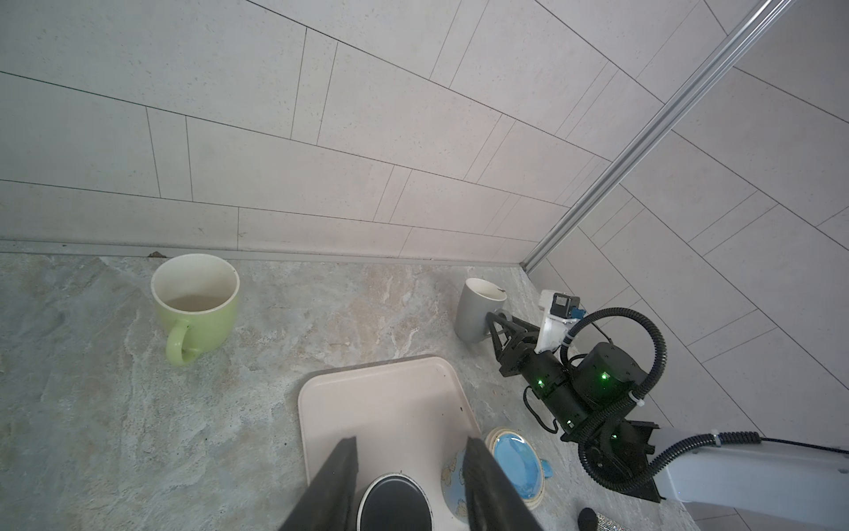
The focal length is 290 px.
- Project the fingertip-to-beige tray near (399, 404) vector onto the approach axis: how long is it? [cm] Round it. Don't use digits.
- Twenty-seven centimetres
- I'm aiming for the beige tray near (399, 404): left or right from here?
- Left
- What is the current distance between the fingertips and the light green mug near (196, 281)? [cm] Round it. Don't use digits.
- Thirty-nine centimetres
